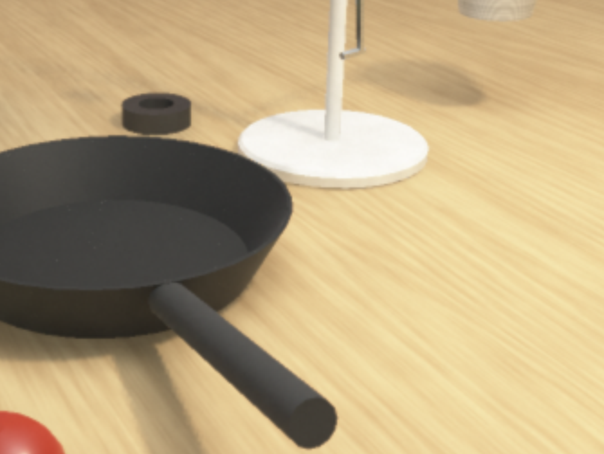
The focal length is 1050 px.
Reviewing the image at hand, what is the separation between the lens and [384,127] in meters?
0.896

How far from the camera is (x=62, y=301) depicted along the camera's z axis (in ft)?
1.853

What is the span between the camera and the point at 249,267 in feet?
2.018

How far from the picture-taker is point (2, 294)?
573 millimetres

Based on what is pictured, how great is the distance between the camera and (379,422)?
1.776ft

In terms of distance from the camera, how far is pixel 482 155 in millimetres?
881

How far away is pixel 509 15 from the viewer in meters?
0.899

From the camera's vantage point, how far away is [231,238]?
71.3 cm
